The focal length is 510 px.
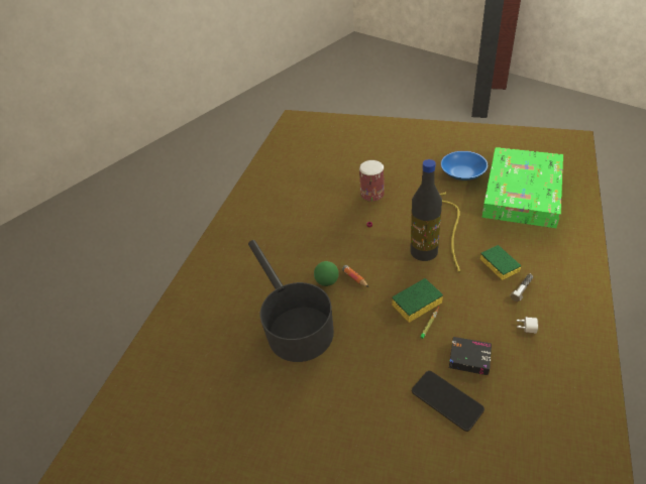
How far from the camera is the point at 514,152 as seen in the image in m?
1.611

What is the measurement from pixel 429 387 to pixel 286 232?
64.5cm

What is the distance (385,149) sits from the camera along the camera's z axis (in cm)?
178.9

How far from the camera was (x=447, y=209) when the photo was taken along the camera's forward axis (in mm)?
1535

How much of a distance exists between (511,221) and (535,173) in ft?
0.600

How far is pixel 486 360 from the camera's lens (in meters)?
1.126

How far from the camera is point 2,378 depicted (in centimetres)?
215.7

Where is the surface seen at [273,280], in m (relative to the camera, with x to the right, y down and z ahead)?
(-0.125, 0.097, 1.265)

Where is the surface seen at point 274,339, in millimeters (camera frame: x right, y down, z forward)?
(-112, 223, 1162)

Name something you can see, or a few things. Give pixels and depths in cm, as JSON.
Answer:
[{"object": "pot", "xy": [295, 317], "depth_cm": 129.4}, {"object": "phone", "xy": [448, 400], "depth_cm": 108.7}, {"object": "box", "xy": [470, 356], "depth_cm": 113.7}, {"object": "sponge", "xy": [500, 262], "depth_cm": 132.9}]

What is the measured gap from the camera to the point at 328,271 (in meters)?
1.319

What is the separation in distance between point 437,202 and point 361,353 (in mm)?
416

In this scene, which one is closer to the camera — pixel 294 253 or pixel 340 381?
pixel 340 381

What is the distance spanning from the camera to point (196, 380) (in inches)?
47.02

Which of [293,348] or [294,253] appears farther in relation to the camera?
[294,253]

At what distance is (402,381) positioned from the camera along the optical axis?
3.739 ft

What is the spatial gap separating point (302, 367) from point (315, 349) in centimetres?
5.5

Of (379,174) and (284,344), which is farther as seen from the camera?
(379,174)
